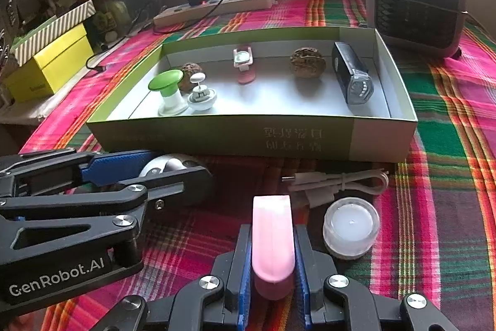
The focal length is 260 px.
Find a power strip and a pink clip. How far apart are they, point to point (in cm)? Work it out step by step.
Power strip: at (256, 0), depth ~ 39.7 cm
Pink clip: at (272, 252), depth ~ 10.1 cm
Difference across the image ~ 34.2 cm
Depth difference = 39.7 - 10.1 = 29.6 cm
Total distance = sqrt(difference across the image**2 + depth difference**2) = sqrt(34.2**2 + 29.6**2) = 45.2 cm
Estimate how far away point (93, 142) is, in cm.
21.7
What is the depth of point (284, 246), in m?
0.10
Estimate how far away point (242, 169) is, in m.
0.17
